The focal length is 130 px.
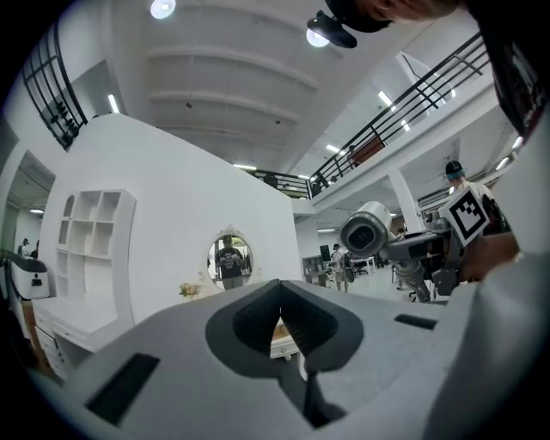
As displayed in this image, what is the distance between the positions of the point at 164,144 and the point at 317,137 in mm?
4349

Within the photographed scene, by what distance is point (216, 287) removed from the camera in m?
1.078

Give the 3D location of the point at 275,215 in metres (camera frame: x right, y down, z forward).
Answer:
(-0.015, -0.041, 1.577)

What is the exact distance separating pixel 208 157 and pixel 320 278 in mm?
4305

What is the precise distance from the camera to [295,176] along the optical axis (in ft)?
13.301

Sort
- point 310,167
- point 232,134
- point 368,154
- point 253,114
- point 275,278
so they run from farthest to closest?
point 310,167
point 232,134
point 253,114
point 368,154
point 275,278

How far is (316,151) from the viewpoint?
208.85 inches

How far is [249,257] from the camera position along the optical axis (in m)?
1.308

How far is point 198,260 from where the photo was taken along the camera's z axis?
3.539ft

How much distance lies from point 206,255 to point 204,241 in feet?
0.467

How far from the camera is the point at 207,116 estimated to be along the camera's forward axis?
11.520 feet

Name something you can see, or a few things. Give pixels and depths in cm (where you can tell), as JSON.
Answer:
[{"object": "hair dryer", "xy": [369, 230], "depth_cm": 17.0}, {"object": "oval mirror", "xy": [229, 260]}]

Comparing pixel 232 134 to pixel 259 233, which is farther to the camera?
pixel 232 134

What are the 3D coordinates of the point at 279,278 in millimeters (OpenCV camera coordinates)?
(34, 655, 1353)

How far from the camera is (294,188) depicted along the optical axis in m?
3.988

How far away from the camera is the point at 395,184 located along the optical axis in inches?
67.78

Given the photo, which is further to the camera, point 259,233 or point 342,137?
point 342,137

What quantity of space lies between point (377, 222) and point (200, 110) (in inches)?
216.20
